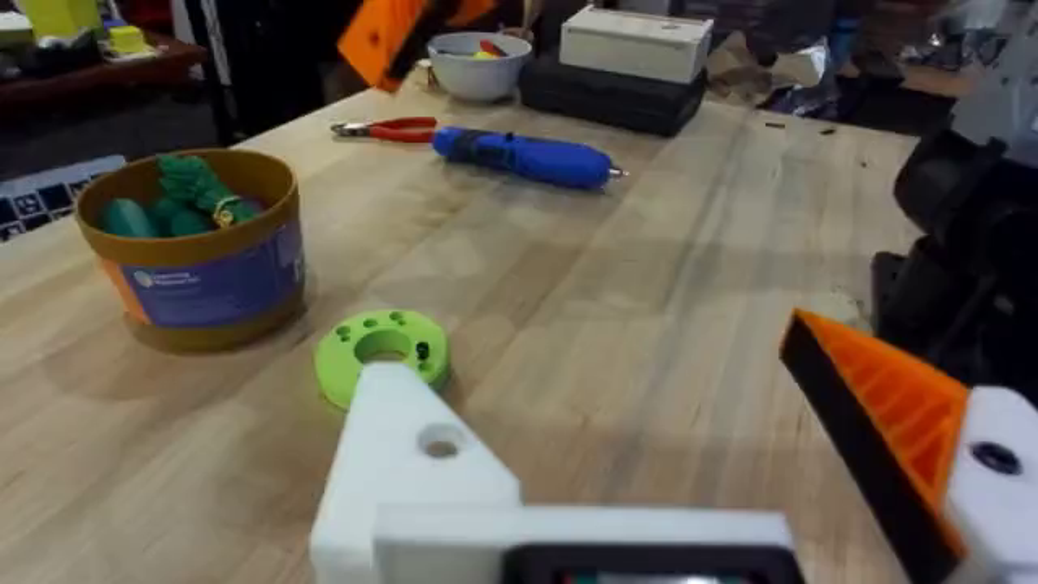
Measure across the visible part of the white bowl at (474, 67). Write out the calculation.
Real size ≈ 13.1 cm
Edges: (430, 66), (523, 66)
Size in pixels = 523 - 430 = 93 px
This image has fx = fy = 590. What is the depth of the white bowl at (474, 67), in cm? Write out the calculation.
Depth = focal length × real size / size in pixels = 590 × 13.1 / 93 = 83.1 cm
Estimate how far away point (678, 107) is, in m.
0.76
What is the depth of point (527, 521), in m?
0.10
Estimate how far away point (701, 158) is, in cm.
73.4
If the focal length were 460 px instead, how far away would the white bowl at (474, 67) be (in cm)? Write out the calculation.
Depth = focal length × real size / size in pixels = 460 × 13.1 / 93 = 64.8 cm
